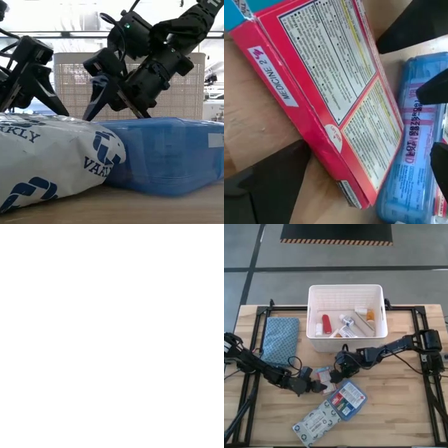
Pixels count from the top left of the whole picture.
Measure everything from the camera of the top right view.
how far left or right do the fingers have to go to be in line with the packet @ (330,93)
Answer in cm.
left by 1.9
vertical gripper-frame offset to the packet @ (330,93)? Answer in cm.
up by 3.1
